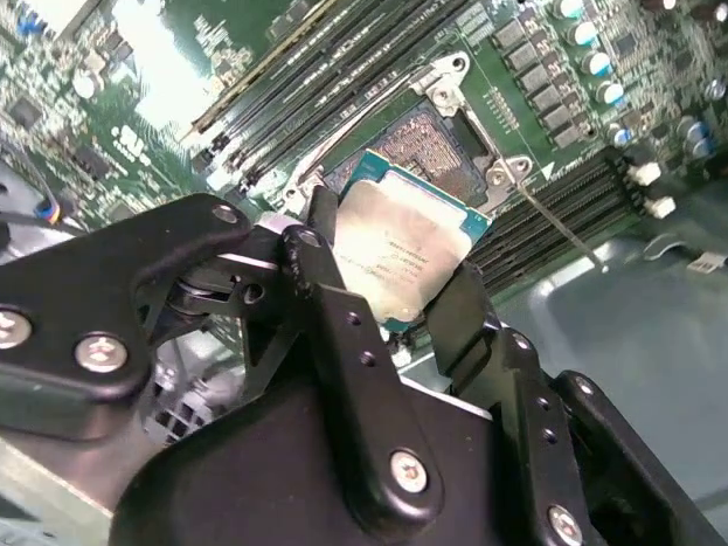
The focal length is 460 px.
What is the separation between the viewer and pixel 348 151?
0.211 meters

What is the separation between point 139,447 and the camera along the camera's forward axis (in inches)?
2.41

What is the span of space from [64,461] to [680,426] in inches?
7.14

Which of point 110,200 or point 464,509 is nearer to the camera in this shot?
point 464,509

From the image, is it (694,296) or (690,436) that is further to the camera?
(694,296)

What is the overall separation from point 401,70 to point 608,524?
17.3cm

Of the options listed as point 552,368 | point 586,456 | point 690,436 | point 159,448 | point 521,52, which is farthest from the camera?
point 552,368

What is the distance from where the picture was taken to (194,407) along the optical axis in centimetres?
31.2

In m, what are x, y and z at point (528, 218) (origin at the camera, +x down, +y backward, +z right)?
(-0.027, -0.230, 0.082)

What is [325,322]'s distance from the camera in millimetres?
82

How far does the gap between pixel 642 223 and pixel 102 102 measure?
263 millimetres

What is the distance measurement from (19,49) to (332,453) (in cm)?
22.0

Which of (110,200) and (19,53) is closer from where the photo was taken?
(19,53)

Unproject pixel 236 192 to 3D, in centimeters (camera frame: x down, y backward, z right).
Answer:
(-3.6, -20.4, -5.6)

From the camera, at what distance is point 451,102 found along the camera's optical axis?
0.198 metres

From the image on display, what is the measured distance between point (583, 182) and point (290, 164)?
5.51 inches

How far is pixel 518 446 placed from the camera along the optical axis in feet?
0.265

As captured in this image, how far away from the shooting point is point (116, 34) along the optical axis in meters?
0.186

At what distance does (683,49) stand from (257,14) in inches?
6.95

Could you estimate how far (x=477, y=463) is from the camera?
0.262ft

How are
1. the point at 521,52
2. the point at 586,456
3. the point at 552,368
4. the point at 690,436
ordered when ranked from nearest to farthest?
the point at 586,456 < the point at 690,436 < the point at 521,52 < the point at 552,368

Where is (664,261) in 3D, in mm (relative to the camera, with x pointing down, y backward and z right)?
(-5, -213, 139)

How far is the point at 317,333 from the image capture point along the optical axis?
3.22 inches
